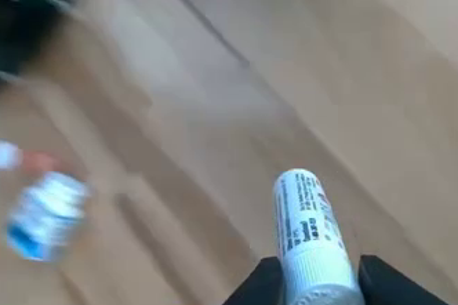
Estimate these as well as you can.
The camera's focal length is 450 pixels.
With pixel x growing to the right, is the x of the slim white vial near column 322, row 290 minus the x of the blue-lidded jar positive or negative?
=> Positive
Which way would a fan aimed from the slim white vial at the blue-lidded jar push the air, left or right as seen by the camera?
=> Left
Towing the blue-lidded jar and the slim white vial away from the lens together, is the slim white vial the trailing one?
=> Yes
